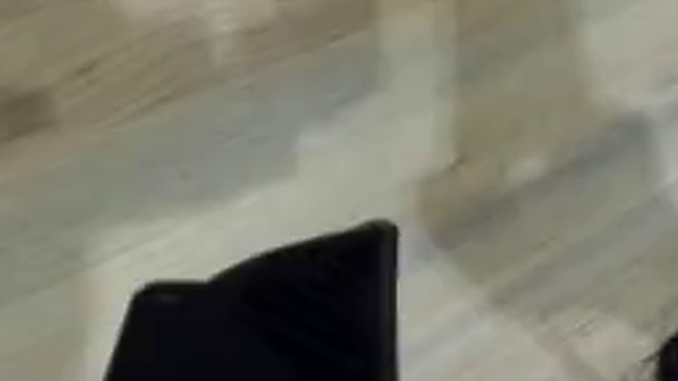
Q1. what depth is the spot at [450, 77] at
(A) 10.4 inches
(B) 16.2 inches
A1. B

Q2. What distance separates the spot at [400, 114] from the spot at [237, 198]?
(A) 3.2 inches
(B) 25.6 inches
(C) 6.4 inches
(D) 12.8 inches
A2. A

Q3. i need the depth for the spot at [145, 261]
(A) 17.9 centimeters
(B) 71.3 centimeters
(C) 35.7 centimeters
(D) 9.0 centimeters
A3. C

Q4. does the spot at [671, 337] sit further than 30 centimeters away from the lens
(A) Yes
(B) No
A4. A

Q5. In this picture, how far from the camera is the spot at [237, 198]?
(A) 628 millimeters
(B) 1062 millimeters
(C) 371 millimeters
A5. C

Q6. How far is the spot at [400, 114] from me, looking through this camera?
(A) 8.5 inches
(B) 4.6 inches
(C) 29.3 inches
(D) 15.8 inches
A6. D

